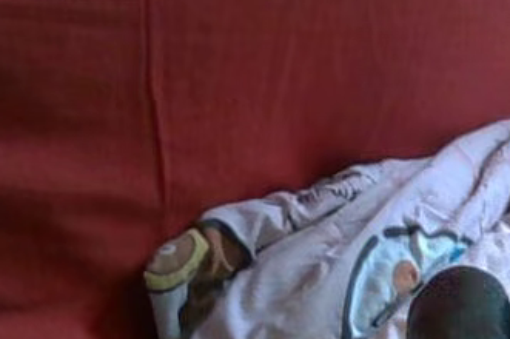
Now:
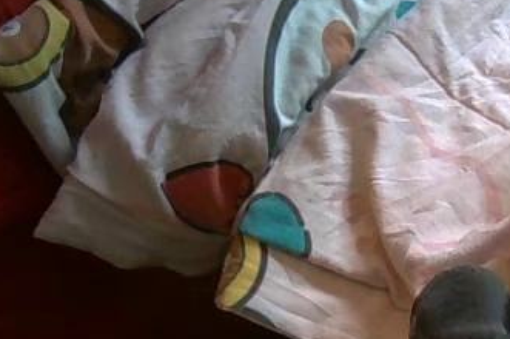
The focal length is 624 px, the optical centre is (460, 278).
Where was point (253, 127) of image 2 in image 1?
[331, 335]
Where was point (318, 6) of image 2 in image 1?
[391, 248]
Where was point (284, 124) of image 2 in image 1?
[355, 335]
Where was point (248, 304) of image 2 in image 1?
out of view
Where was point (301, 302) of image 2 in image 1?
out of view
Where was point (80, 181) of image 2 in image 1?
out of view
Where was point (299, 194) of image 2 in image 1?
out of view
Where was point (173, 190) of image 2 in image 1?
out of view
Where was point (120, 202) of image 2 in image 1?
out of view
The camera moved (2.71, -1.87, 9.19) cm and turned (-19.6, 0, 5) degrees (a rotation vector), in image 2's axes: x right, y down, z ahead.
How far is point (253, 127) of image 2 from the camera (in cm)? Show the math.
Match in image 1: (331, 335)
Lens distortion: small
With the camera's turn undone = (331, 335) rotated by (19.6, 0, -5) degrees = (324, 130)
Shift in x = 324 - 253 = 71 px
Pixels from centre = 324 - 460 = -136 px
Depth = (focal length · move right - pixels from centre · move ahead) / shift = (624 · 2.71 - (-136) · 9.19) / 71 = (1691.04 - (-1249.84)) / 71 = 2940.88 / 71 = 41.4 cm
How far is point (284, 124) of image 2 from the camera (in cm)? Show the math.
Match in image 1: (355, 335)
Lens distortion: small
With the camera's turn undone = (355, 335) rotated by (19.6, 0, -5) degrees = (348, 128)
Shift in x = 348 - 284 = 64 px
Pixels from centre = 348 - 460 = -112 px
Depth = (focal length · move right - pixels from centre · move ahead) / shift = (624 · 2.71 - (-112) · 9.19) / 64 = (1691.04 - (-1029.28)) / 64 = 2720.32 / 64 = 42.5 cm
